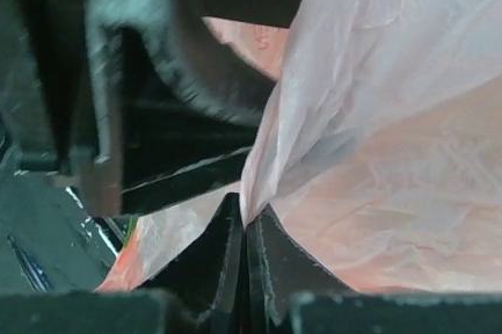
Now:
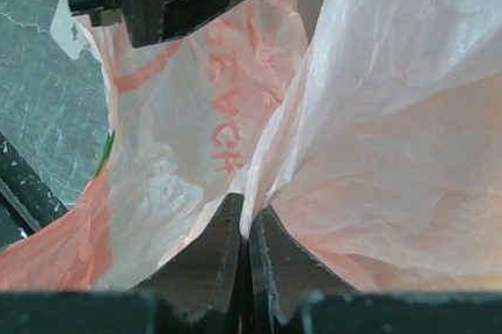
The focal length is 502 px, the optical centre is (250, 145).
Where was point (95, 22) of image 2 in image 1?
moved
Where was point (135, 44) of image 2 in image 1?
moved
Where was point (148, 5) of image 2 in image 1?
moved
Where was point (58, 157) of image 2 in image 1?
hidden
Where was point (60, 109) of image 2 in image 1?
hidden
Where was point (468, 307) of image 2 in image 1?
on the gripper
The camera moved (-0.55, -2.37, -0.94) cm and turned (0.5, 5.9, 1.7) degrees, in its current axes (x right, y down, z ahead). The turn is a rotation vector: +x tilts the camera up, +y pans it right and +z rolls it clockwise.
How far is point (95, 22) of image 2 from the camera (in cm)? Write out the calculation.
In image 1: it moved, so can't triangulate
Depth ≈ 16.4 cm
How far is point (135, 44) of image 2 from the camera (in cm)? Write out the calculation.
In image 1: it moved, so can't triangulate
Depth ≈ 16.8 cm
